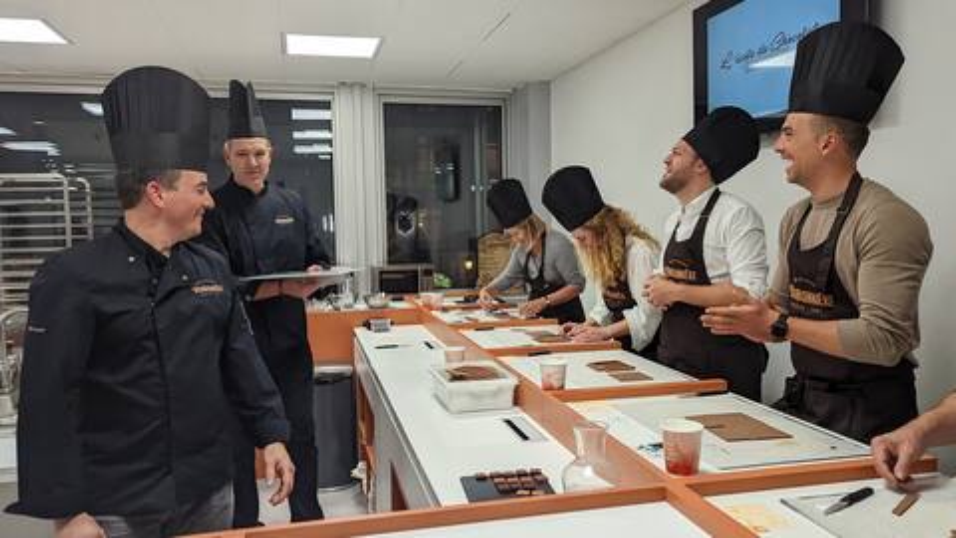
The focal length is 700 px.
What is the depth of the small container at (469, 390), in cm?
210.0
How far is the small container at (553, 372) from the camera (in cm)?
200.4
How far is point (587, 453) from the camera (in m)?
1.40
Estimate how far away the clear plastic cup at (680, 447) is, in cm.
134.3
